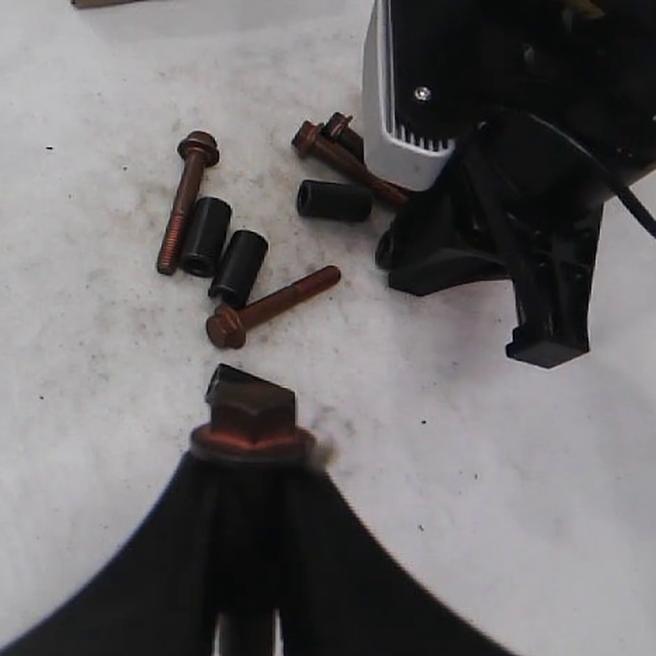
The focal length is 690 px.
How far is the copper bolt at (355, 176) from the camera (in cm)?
35.7
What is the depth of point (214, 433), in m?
0.108
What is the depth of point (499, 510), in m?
0.304
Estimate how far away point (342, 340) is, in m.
0.321
